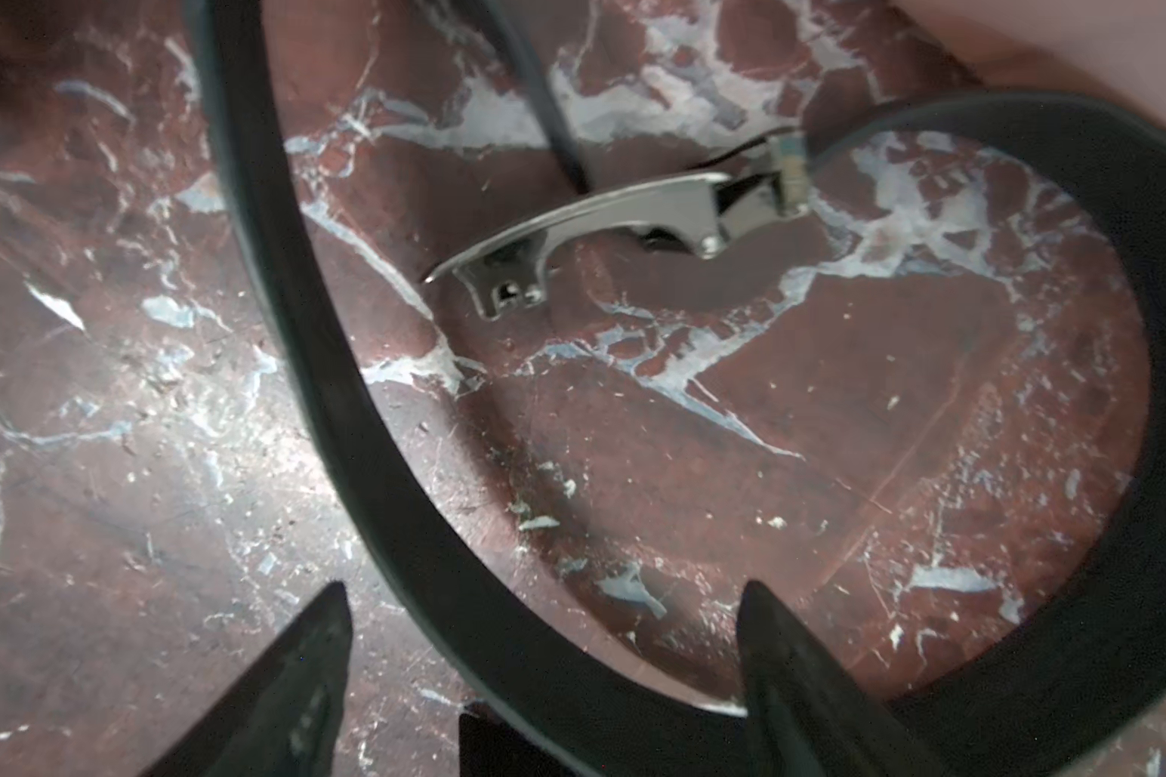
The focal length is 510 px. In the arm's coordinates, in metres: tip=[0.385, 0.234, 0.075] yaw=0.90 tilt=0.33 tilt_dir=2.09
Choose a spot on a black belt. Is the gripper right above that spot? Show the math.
Black belt: pixel (1099, 652)
Going straight down, the gripper lands at: (519, 461)
Offset right in the image ≈ 0.189 m
Offset up in the image ≈ -0.062 m
Image right, in the arm's axes = (cos(yaw), sin(yaw)) = (cos(0.90), sin(0.90)) = (0.622, 0.783)
Image up, in the arm's axes = (-sin(yaw), cos(yaw)) = (-0.783, 0.622)
Move = offset right · image right + offset up · image up = 0.189 · (0.622, 0.783) + (-0.062) · (-0.783, 0.622) = (0.166, 0.109) m
Goal = tip + move = (0.385, 0.234) + (0.166, 0.109) = (0.551, 0.343) m
Distance to move = √(0.166² + 0.109²) = 0.199 m
Lined up (within 0.02 m)? 0.199 ≥ 0.02, so no
